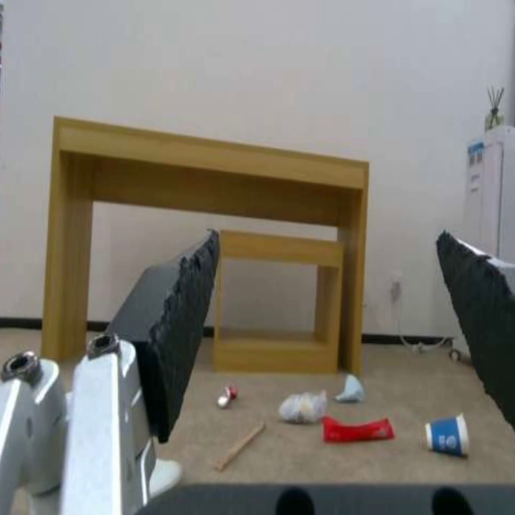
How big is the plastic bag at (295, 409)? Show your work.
True size ≈ 15.4 cm
Endpoints: (279, 411), (325, 406)
Size in the image = √((325 - 279)² + (411 - 406)²) = 46 px
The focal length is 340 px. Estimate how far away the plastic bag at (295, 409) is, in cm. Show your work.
Distance from the camera = focal length · true size / size in the image = 340 · 15.4 / 46 = 113.8 cm
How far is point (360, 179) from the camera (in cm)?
162.6
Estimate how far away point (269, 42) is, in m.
2.156
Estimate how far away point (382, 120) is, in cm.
231.5
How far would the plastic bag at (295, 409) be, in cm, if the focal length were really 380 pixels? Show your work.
Distance from the camera = focal length · true size / size in the image = 380 · 15.4 / 46 = 127.2 cm
